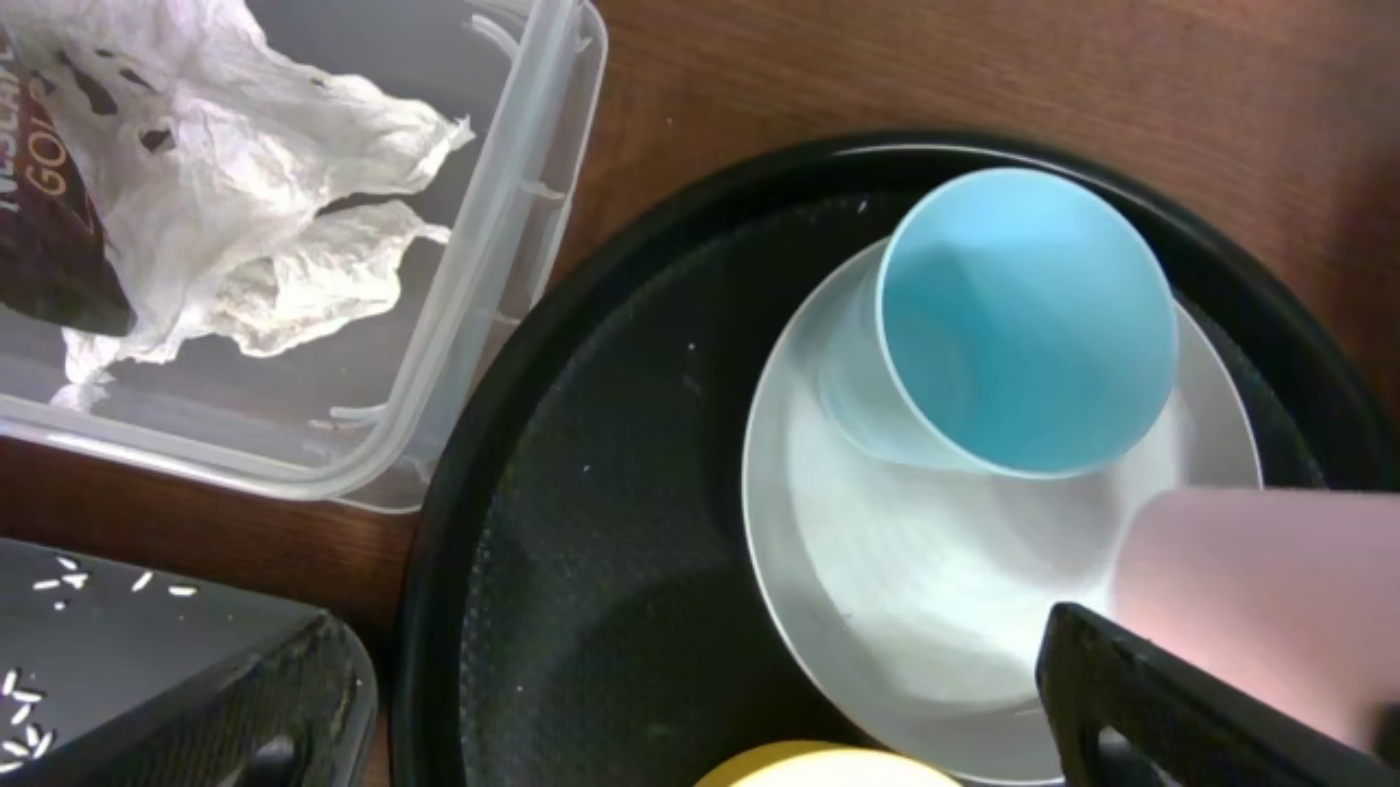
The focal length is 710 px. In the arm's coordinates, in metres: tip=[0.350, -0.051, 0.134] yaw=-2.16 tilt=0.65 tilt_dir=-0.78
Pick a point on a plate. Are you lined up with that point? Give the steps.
Plate: at (915, 560)
Going straight down, the gripper lands at: (635, 576)
Gap right in the image ~ 0.097 m
Gap up in the image ~ 0.006 m
Image right, in the arm's axes = (cos(yaw), sin(yaw)) = (cos(-2.16), sin(-2.16)) = (-0.556, -0.831)
Image up, in the arm's axes = (-sin(yaw), cos(yaw)) = (0.831, -0.556)
Move = gap right * image right + gap up * image up = 0.097 * (-0.556, -0.831) + 0.006 * (0.831, -0.556) = (-0.049, -0.084) m
Goal = tip + move = (0.350, -0.051) + (-0.049, -0.084) = (0.301, -0.135) m
Distance to move = sqrt((-0.049)**2 + (-0.084)**2) = 0.097 m
Lined up (within 0.02 m)? 0.097 >= 0.02, so no
